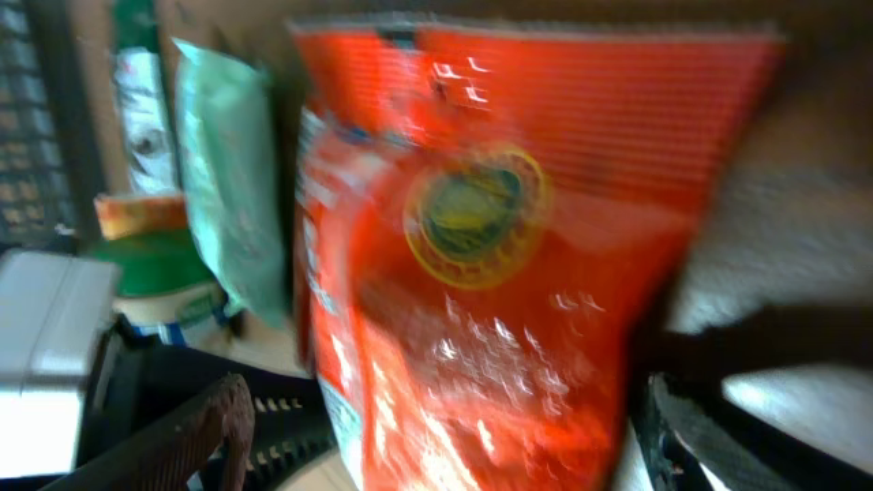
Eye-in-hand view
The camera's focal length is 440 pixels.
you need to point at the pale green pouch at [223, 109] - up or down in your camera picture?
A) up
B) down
A
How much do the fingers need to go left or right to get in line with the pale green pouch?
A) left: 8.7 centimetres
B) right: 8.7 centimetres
A
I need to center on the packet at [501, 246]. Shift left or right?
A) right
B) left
A
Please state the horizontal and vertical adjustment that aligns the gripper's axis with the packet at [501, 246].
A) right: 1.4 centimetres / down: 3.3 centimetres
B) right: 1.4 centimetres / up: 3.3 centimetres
B
